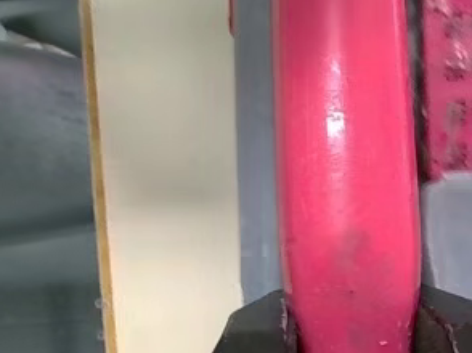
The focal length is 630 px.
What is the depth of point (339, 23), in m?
0.09
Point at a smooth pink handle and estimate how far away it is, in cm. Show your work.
Location: (347, 164)
Endpoints: (280, 194), (416, 188)
Size in pixels = √((416 − 280)² + (194 − 188)²) = 136 px
True size ≈ 2.0 cm
Distance from the camera = focal length × true size / size in pixels = 630 × 2.0 / 136 = 9.3 cm
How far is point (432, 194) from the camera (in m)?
0.11
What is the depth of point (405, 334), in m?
0.09
